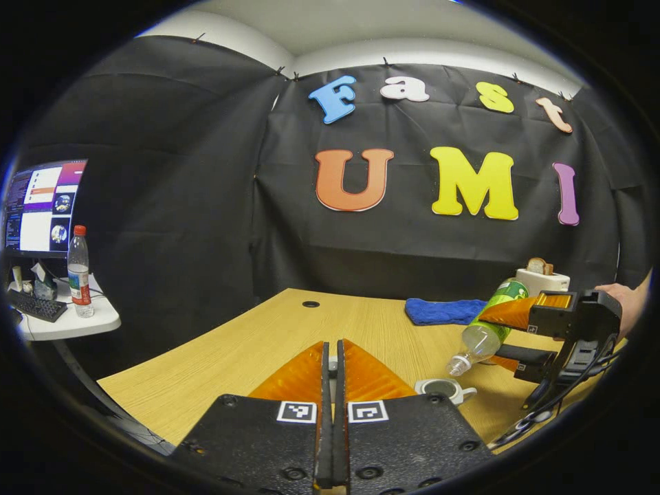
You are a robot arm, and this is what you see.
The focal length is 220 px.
[request] Tell me the distance between the camera and the spot at (517, 239).
(A) 1165mm
(B) 580mm
(C) 2343mm
[reply] B
[request] Estimate the camera's range to the spot at (272, 169).
(A) 1907mm
(B) 435mm
(C) 911mm
[reply] C
[request] Now find how far the spot at (229, 173) is from the spot at (386, 350).
(A) 894mm
(B) 1288mm
[reply] A
[request] What distance is the spot at (339, 412) from the camera at?
(A) 66mm
(B) 371mm
(C) 118mm
(D) 209mm
[reply] A
[request] How much more remote from the camera is the spot at (282, 208) than the spot at (206, 269)?
(A) 145mm
(B) 302mm
[reply] A
[request] Which would the camera see as farther away: the spot at (229, 173) or the spot at (386, 350)?
(A) the spot at (386, 350)
(B) the spot at (229, 173)
[reply] B
[request] Estimate, in the real 3D scene, the distance from the spot at (272, 169) to the spot at (282, 208).
(A) 224mm
(B) 88mm
(C) 140mm
[reply] A
